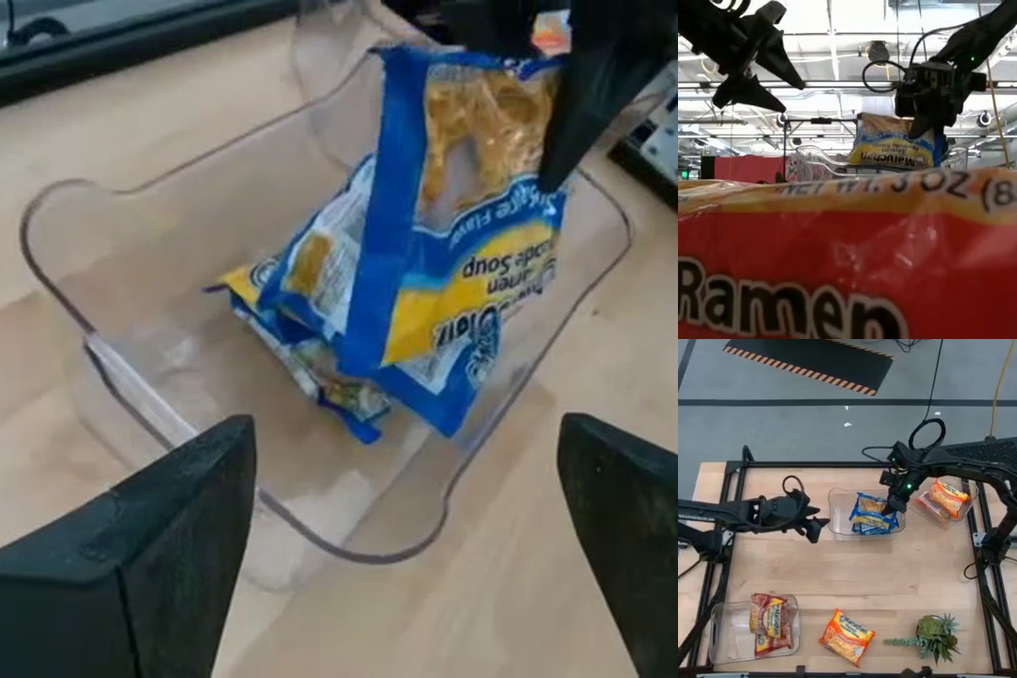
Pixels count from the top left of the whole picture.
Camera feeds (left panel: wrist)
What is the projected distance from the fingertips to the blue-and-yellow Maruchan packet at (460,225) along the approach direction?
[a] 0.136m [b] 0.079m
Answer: [a]
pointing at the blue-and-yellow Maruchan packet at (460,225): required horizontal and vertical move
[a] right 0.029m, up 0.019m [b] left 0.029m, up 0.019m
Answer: [a]
